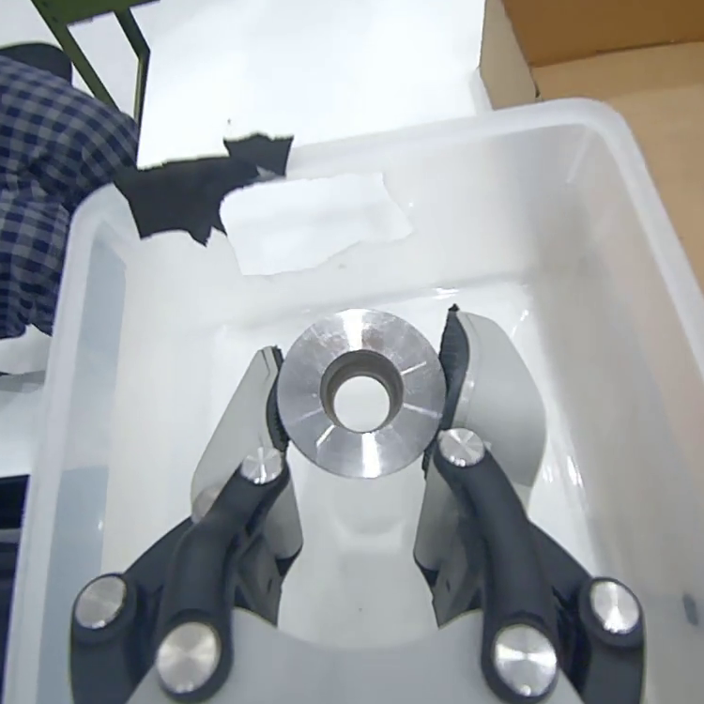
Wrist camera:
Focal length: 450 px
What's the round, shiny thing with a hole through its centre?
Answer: a metal ring or collar
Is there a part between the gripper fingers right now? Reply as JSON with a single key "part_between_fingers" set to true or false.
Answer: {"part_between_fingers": true}
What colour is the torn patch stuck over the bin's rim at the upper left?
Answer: The torn patch on the rim is black.
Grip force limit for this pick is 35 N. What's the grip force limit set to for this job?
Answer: 35 N
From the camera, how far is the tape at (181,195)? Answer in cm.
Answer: Roughly 16.5 cm
